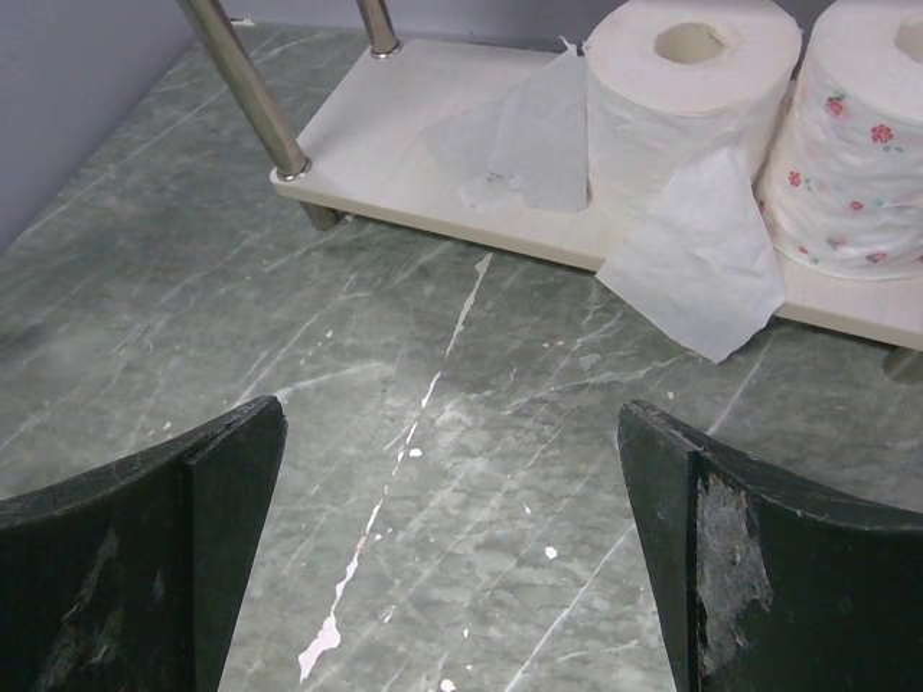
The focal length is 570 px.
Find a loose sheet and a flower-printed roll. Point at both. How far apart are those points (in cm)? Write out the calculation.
Loose sheet: pixel (707, 260), depth ≈ 32.4 cm
Flower-printed roll: pixel (866, 159), depth ≈ 26.3 cm
Gap across the image ≈ 6.3 cm
Depth gap = 32.4 − 26.3 = 6.1 cm
Distance = √(gap across the image² + depth gap²) = √(6.3² + 6.1²) = 8.8 cm
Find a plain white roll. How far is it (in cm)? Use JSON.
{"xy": [692, 101], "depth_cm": 28.5}
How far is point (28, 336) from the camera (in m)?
0.52
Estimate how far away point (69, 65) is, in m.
0.62
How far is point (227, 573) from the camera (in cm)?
11.2
